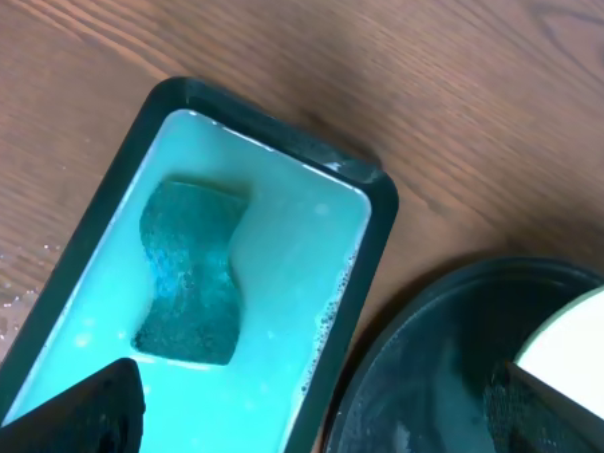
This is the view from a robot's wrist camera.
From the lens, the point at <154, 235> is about 29.0 cm away.
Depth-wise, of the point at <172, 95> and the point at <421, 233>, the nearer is the point at <172, 95>.
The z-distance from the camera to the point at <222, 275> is 29.8 cm.
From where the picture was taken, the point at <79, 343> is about 28.5 cm away.
